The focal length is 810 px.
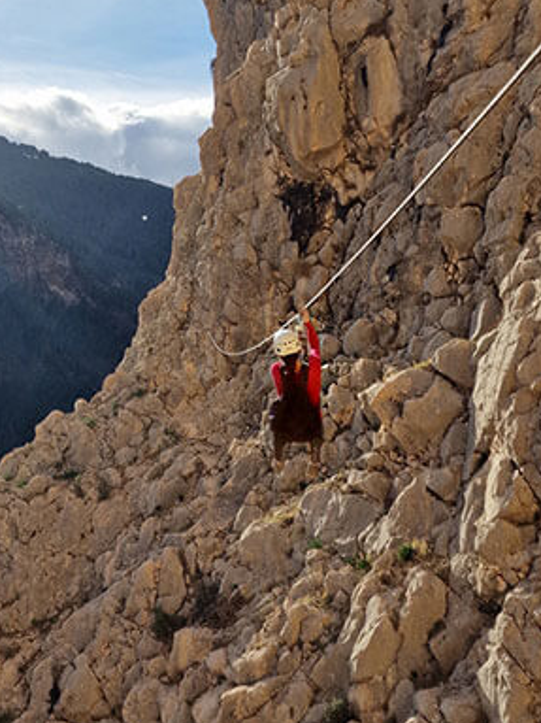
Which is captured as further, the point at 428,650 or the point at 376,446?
the point at 376,446

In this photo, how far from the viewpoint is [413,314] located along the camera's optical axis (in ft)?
42.9

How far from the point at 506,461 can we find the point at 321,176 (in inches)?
318

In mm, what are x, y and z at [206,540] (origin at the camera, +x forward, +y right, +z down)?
(13253, -1069, 2996)

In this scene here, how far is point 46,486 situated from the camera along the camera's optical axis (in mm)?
16455

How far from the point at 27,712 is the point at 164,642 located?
2.81 metres

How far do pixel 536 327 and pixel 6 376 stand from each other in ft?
200

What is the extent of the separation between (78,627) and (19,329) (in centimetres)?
5901

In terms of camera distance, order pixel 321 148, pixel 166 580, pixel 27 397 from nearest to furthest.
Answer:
pixel 166 580 < pixel 321 148 < pixel 27 397

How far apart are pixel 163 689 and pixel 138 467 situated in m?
5.53

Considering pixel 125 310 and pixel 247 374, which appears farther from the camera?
pixel 125 310

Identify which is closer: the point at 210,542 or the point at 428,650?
the point at 428,650

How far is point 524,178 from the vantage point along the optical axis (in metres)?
12.0

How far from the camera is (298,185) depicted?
1639 centimetres

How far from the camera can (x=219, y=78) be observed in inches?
988

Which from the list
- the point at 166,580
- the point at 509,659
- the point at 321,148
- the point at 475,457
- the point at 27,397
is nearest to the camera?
the point at 509,659

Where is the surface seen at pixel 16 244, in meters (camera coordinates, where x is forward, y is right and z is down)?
(73.68, -22.82, -10.29)

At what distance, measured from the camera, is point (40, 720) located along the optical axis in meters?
12.8

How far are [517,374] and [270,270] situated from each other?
24.7 ft

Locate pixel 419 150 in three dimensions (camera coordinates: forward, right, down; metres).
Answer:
(14.21, 2.54, -3.57)

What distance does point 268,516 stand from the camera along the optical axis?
42.1 feet

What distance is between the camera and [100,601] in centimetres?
1368

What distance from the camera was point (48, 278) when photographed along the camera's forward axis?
7360 centimetres
